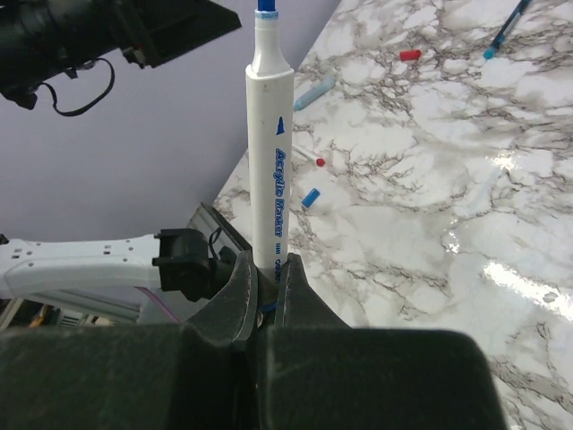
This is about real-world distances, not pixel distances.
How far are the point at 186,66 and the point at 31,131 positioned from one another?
0.970 ft

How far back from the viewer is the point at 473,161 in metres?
0.381

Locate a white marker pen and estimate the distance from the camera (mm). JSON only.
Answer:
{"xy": [269, 134], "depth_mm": 96}

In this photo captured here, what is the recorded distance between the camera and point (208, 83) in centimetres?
71.2

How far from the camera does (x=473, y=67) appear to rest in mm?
433

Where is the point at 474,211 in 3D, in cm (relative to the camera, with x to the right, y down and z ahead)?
(19.0, -0.5, 35.6)

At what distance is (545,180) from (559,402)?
0.613ft

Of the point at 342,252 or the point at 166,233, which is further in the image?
the point at 166,233

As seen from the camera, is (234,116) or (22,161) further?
(234,116)

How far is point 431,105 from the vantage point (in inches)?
17.92

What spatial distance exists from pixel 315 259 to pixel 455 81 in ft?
0.964

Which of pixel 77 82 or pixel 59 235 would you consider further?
pixel 59 235

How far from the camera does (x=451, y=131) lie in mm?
417

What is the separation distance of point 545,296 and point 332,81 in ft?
1.603

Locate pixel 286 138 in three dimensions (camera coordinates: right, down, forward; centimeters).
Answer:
(-0.1, -2.2, 9.9)

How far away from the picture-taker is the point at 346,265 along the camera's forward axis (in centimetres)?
44.4

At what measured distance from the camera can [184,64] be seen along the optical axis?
26.67 inches

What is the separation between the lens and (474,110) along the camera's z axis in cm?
40.7
